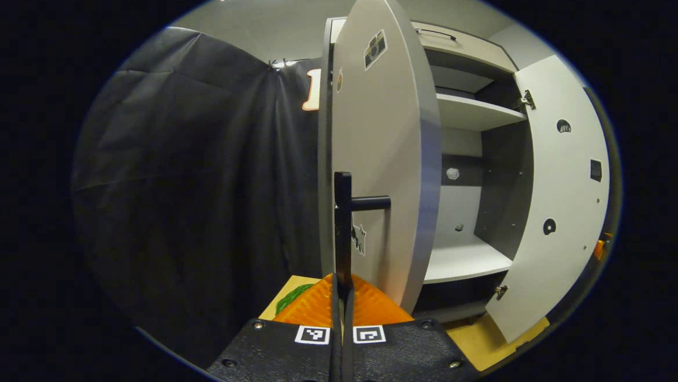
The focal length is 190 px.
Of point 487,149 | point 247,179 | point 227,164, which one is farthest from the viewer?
point 247,179

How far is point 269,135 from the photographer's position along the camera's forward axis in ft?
3.009

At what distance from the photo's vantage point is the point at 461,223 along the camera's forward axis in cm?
58.2

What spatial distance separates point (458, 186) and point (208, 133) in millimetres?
925

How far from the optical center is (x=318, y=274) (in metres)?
1.031

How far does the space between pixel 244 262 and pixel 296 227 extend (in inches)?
14.98

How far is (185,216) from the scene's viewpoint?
0.435m

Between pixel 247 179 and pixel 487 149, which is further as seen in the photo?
pixel 247 179

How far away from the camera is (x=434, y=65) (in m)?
0.353

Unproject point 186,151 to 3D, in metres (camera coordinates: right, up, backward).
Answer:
(-0.492, 0.148, -0.435)

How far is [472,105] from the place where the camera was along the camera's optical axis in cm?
29.2

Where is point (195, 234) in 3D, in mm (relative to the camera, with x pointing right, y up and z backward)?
(-482, -160, -467)

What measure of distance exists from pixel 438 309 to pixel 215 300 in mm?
804

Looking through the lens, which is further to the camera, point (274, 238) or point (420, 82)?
point (274, 238)

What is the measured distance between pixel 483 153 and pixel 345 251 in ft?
2.255

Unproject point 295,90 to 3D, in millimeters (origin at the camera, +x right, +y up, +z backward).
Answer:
(-251, 652, -902)

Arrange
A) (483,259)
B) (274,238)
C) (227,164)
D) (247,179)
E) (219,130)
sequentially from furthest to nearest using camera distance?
(274,238) > (247,179) > (227,164) > (219,130) > (483,259)

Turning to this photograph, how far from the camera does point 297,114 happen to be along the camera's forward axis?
919mm

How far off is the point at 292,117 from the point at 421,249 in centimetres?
101.5

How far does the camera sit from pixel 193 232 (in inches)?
18.17

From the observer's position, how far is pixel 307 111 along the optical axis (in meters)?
0.905

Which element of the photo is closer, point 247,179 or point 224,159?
point 224,159

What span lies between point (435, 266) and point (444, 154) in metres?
0.411
